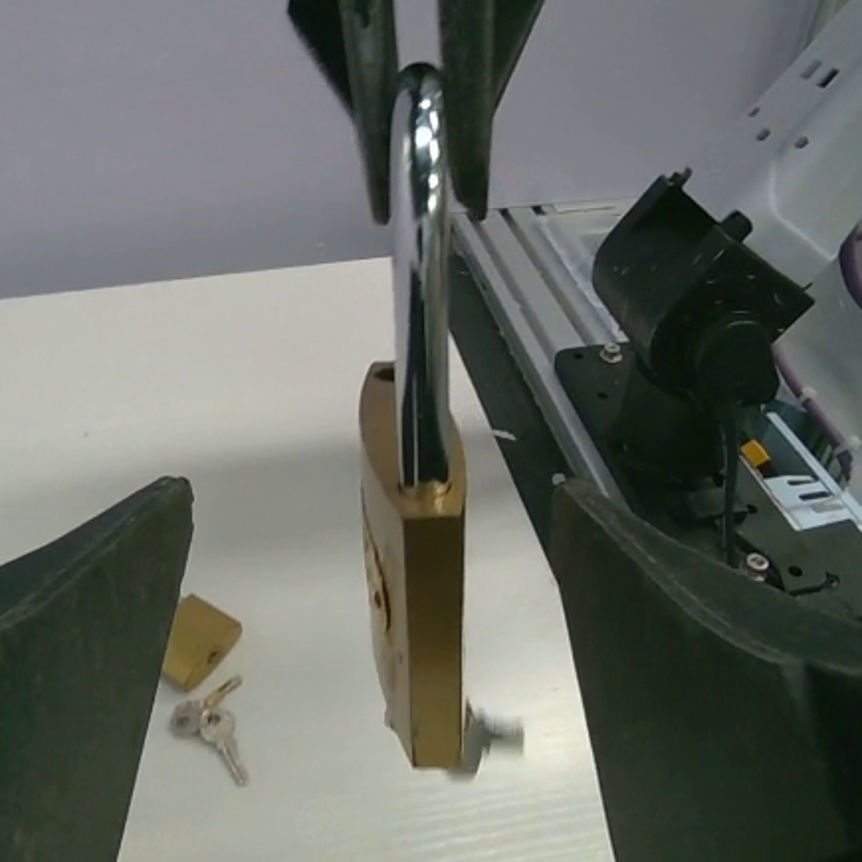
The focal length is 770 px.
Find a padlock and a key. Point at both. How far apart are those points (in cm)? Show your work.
Padlock: pixel (411, 444), depth ≈ 11.7 cm
Key: pixel (216, 724), depth ≈ 32.0 cm
Offset across the image ≈ 14.9 cm
Depth offset = 32.0 − 11.7 = 20.3 cm
Total distance = √(offset across the image² + depth offset²) = √(14.9² + 20.3²) = 25.2 cm
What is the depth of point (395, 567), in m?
0.123
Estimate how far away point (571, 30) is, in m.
0.592
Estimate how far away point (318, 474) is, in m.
0.434
